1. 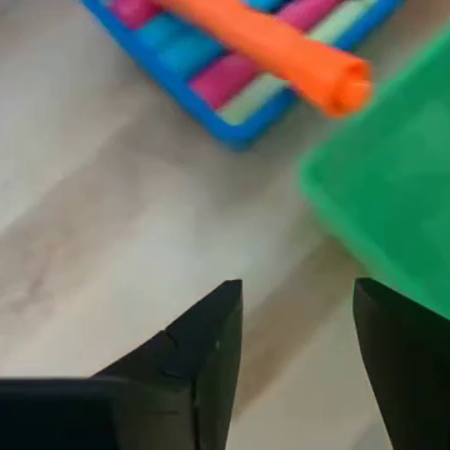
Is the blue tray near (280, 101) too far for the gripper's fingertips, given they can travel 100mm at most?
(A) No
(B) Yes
A
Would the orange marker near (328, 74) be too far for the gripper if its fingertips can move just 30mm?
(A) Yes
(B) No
A
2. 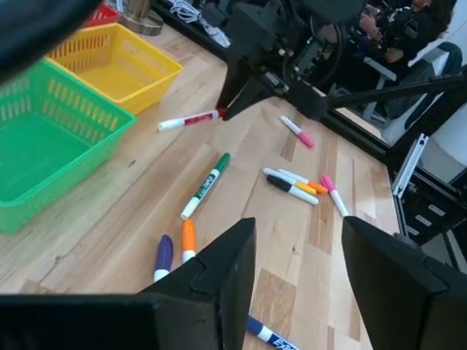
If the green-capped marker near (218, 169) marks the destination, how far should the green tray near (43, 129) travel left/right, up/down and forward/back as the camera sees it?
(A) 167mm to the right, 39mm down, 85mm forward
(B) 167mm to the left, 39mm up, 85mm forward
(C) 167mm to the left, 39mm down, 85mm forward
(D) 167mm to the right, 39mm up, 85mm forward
A
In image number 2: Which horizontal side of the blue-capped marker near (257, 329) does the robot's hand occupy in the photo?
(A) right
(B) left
A
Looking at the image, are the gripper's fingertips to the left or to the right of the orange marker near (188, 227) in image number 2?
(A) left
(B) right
B
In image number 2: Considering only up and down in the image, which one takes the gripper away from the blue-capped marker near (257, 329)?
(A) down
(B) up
B
